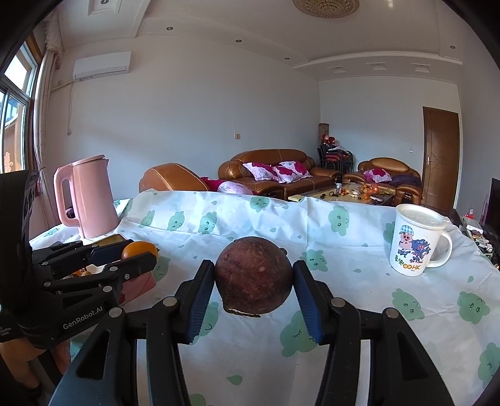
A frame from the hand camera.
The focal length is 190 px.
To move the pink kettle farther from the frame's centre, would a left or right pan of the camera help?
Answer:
Right.
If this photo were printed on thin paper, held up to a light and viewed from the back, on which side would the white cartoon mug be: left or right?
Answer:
Left.
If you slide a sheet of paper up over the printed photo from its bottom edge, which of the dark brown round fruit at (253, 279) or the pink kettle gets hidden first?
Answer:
The dark brown round fruit.
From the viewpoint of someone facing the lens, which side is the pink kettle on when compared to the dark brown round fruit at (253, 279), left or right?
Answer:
Right.
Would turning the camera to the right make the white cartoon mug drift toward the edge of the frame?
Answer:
No.
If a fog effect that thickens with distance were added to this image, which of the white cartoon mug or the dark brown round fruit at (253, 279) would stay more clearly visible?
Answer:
The dark brown round fruit.
